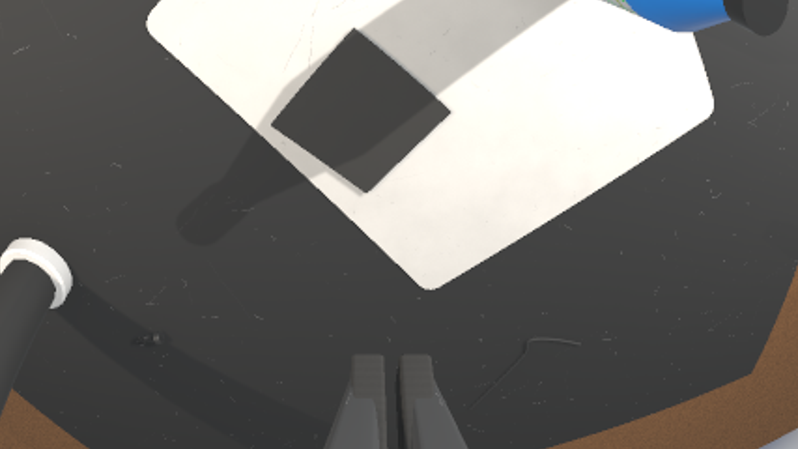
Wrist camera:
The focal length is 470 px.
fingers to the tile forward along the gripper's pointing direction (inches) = 10.4
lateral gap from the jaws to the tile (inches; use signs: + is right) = -0.3
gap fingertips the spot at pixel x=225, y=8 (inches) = 11.4
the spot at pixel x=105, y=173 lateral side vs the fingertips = left
